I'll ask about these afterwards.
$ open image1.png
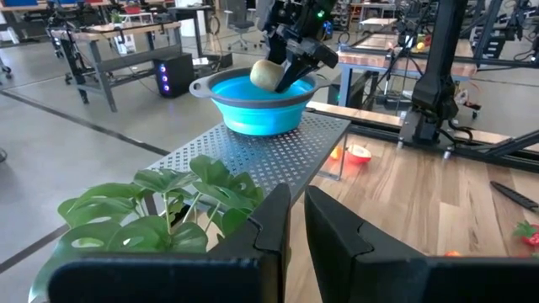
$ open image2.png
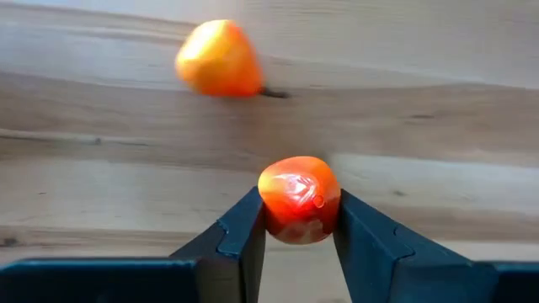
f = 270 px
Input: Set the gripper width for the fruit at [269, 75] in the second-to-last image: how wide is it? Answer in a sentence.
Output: Side to side, the width of the fruit at [269, 75] in the second-to-last image is about 2.2 inches.
